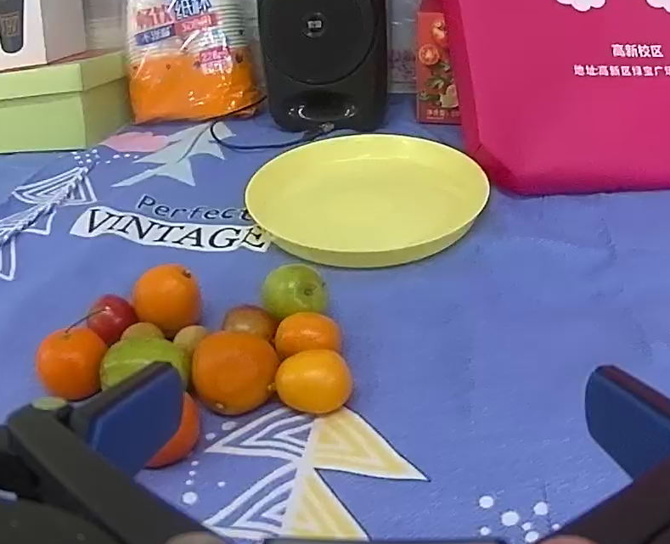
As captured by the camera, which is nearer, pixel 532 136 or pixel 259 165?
pixel 532 136

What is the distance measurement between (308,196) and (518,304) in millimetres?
205

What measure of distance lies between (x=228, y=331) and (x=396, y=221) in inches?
7.58

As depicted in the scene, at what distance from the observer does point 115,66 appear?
64.8 cm

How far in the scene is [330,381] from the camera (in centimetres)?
28.8

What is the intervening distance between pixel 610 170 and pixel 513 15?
0.484 feet

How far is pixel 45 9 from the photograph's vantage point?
62.3 centimetres

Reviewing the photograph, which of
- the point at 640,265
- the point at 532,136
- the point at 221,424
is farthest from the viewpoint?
the point at 532,136

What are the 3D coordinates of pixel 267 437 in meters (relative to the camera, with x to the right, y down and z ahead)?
(-0.031, 0.076, 0.281)

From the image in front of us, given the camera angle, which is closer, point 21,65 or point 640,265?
point 640,265

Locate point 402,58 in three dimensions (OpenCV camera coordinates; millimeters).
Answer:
(76, -246, 700)

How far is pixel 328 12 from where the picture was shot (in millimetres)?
561

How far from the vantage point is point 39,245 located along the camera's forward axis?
462mm

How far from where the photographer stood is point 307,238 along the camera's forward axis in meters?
0.45

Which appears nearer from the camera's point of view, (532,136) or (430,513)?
(430,513)

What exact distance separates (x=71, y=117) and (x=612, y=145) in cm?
52.8

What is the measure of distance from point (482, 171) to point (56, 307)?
32.9 cm

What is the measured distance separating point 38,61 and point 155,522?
0.71 metres

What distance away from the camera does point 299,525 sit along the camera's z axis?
0.768 feet

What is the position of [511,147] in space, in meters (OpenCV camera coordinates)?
(0.133, -0.093, 0.457)

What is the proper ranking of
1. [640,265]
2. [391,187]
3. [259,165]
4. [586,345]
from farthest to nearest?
[259,165], [391,187], [640,265], [586,345]

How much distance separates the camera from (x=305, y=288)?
34.7 centimetres

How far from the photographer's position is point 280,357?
326 mm
